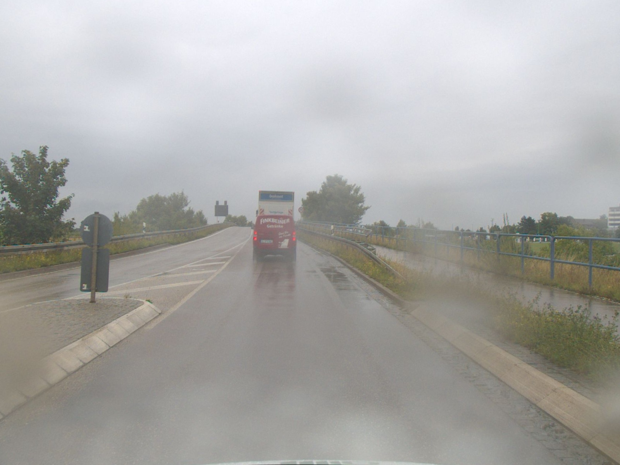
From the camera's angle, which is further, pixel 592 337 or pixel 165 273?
pixel 165 273

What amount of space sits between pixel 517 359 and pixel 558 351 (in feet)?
1.45

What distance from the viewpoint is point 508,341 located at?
8.14 metres

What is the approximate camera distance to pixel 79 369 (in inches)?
268

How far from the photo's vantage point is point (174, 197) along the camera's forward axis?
78.1m

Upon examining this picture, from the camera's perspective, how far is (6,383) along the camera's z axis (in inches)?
218

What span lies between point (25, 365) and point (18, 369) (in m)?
0.21

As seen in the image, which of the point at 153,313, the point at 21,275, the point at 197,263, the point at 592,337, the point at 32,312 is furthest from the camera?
the point at 197,263

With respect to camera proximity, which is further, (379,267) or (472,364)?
(379,267)

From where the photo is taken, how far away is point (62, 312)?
10001 mm

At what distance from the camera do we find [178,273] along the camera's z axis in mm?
20594

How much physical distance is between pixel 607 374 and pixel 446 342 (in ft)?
10.4

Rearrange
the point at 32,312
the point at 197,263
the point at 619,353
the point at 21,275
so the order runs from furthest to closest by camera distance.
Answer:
the point at 197,263 → the point at 21,275 → the point at 32,312 → the point at 619,353

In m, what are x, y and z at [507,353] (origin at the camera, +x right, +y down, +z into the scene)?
(2.27, 1.33, 7.24)

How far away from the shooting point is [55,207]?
31.1 meters

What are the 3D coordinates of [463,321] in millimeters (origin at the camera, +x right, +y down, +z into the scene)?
(2380, 1319, 9764)

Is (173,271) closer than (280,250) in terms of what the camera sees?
Yes

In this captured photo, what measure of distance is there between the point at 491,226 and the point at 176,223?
154 ft

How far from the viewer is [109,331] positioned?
844 centimetres

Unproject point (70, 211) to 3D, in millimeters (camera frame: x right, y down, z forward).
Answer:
(-11825, -978, 30627)

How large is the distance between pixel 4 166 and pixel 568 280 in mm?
26496

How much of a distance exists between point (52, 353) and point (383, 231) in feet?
113

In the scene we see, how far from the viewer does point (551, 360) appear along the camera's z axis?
6888 millimetres
